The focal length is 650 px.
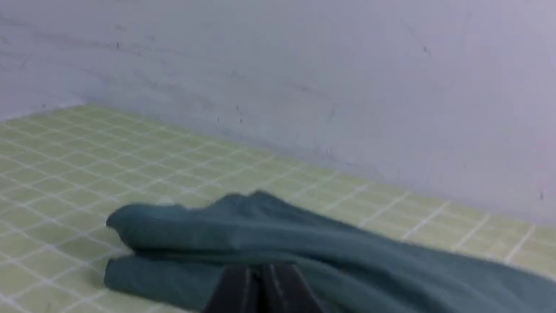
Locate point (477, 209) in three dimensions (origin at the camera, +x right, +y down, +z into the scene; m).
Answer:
(0.233, 0.062, 0.784)

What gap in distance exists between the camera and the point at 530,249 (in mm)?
709

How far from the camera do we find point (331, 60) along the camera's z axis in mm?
828

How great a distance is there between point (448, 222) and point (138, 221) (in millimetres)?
373

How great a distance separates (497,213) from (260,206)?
275 millimetres

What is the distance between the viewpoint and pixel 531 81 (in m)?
0.715

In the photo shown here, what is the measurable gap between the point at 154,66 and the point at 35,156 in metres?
0.236

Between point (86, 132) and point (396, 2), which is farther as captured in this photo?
point (86, 132)

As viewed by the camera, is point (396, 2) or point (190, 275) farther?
point (396, 2)

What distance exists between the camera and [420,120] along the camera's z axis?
2.591 feet

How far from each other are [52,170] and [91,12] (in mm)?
327

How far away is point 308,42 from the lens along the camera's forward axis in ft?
2.749

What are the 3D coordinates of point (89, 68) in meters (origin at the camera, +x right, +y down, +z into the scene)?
(-0.309, -0.144, 1.057)

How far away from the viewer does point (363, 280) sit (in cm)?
49.0

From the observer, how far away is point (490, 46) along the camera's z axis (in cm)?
72.6

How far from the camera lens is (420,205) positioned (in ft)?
2.626

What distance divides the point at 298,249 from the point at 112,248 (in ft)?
0.676

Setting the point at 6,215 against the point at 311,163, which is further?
the point at 311,163

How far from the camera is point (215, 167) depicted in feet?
2.828

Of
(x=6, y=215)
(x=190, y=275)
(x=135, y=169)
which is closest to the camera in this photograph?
(x=190, y=275)

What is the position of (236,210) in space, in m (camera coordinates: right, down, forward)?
(-0.045, 0.059, 0.716)

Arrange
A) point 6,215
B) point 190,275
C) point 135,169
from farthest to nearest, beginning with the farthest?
point 135,169, point 6,215, point 190,275

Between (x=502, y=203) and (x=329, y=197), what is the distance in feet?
0.642
